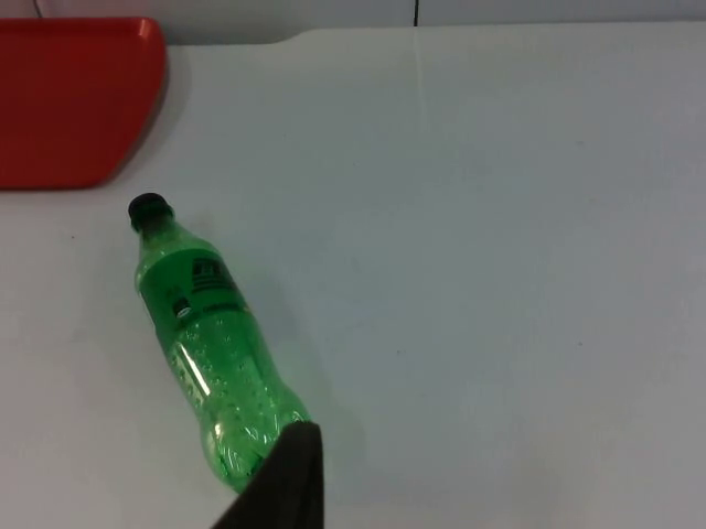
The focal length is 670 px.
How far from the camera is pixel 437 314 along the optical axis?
480 mm

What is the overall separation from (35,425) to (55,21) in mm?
464

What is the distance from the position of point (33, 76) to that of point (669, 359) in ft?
2.02

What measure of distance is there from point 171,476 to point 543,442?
0.23 meters

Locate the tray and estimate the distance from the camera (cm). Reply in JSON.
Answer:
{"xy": [77, 98], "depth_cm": 64.0}

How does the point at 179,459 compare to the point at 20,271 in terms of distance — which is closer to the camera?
the point at 179,459

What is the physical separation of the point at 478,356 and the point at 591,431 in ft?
0.28

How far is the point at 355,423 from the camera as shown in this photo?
1.398 ft

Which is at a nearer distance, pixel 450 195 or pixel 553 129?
pixel 450 195

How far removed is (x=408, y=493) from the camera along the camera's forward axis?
1.304 ft

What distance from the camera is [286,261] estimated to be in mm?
513

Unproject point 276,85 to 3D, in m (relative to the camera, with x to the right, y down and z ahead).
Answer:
(-0.073, -0.193, 0.657)

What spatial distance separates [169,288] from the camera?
0.43 metres

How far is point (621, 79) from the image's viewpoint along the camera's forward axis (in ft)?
2.14

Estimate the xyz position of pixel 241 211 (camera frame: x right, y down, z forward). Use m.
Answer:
(-0.090, -0.059, 0.549)

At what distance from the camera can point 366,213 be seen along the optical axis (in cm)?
54.5

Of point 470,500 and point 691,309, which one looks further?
point 691,309

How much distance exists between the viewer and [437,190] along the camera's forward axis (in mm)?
561
